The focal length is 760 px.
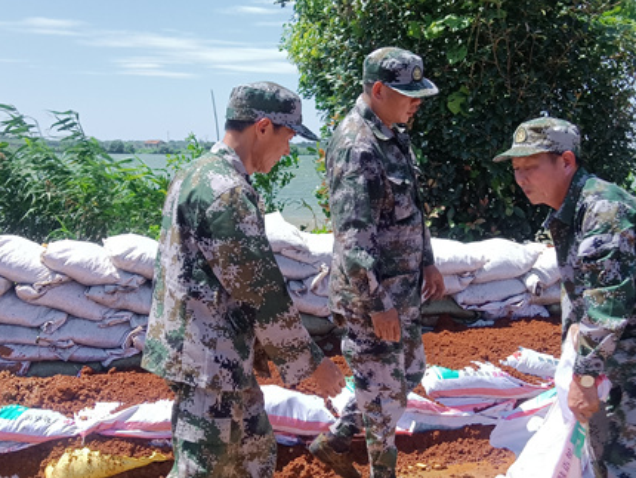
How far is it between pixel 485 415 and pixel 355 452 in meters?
0.75

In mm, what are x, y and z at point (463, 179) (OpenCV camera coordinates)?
(1154, -462, 6026)

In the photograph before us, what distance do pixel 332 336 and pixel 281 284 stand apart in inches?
94.8

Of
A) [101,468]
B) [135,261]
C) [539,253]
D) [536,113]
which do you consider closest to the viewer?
[101,468]

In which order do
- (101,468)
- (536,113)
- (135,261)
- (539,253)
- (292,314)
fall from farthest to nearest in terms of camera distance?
(536,113) → (539,253) → (135,261) → (101,468) → (292,314)

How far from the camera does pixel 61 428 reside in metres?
3.27

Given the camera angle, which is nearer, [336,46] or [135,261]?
[135,261]

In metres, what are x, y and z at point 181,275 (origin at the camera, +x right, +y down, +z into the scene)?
(-0.39, 0.11, 2.16)

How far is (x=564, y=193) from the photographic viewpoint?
8.08 feet

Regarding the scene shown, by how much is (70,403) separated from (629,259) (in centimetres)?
258

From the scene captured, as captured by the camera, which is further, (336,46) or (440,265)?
(336,46)

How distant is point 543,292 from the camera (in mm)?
4662

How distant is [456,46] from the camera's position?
5.61 meters

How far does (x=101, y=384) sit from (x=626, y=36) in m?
4.66

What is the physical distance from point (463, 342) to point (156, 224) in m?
2.39

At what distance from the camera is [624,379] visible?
94.4 inches

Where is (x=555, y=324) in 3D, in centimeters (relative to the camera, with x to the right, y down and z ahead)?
(144, 52, 456)

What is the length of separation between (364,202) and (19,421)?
178cm

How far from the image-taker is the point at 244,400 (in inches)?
88.4

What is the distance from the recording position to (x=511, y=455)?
3.52 metres

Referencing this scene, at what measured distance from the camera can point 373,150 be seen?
112 inches

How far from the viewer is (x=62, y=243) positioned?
408 cm

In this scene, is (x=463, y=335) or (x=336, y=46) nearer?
(x=463, y=335)
